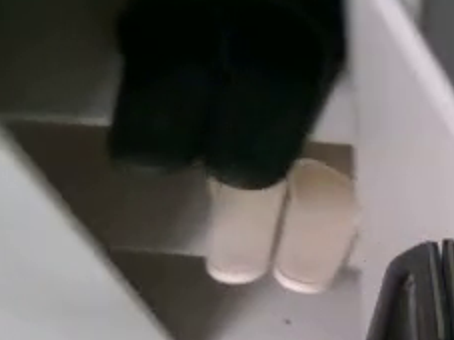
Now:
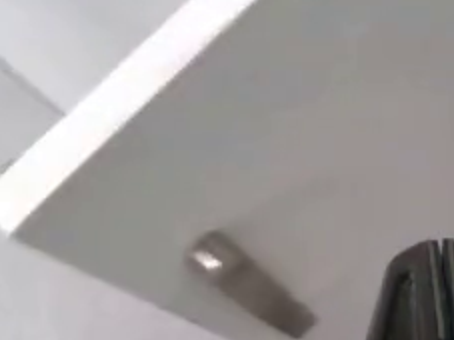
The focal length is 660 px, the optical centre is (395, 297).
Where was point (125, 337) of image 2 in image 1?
out of view
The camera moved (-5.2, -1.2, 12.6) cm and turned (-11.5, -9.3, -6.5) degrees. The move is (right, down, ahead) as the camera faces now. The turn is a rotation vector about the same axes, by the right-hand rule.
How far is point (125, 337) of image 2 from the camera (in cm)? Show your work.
Same point in image 1: out of view, so can't triangulate
Depth by eye ~ 108.1 cm
